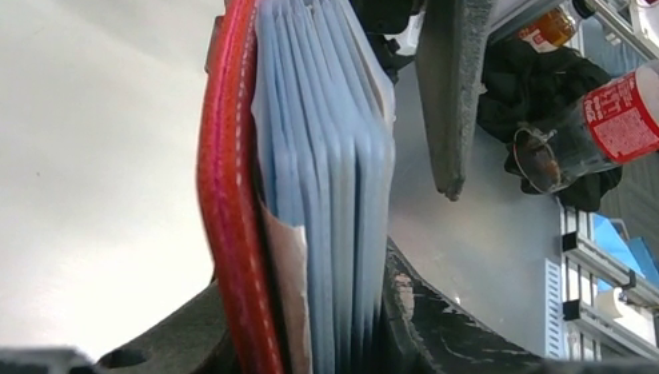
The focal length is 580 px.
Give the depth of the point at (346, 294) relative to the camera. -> ~8 cm
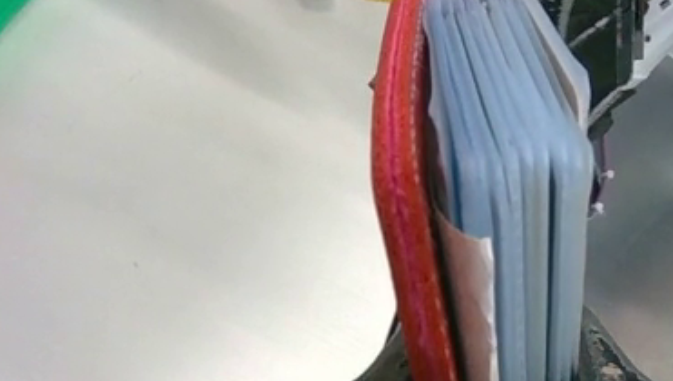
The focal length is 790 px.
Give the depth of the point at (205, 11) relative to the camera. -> ~64 cm
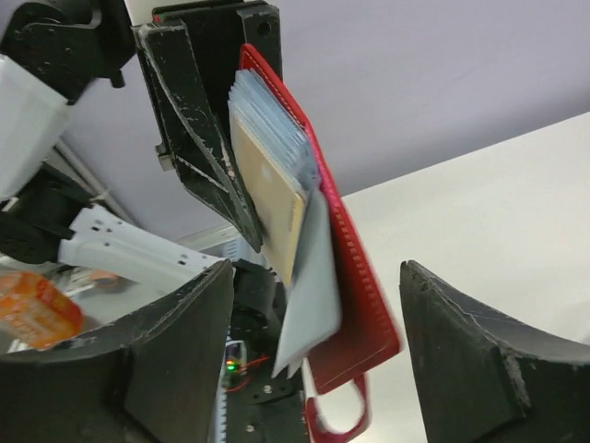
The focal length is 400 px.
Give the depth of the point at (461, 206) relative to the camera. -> ~67 cm
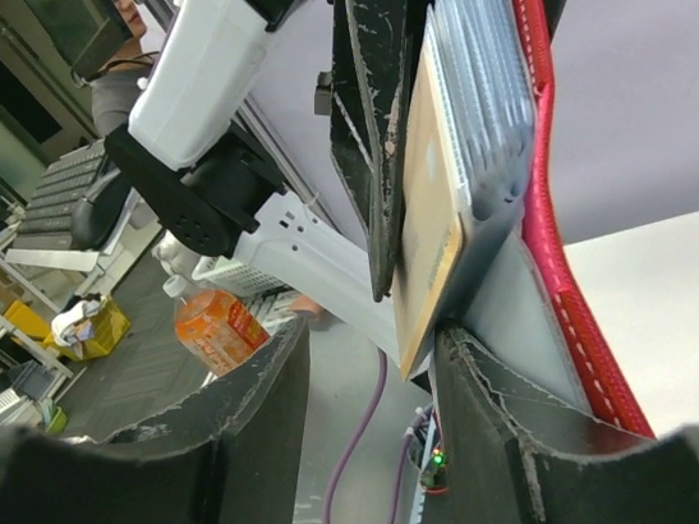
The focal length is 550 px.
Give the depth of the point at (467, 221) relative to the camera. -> ~10 cm
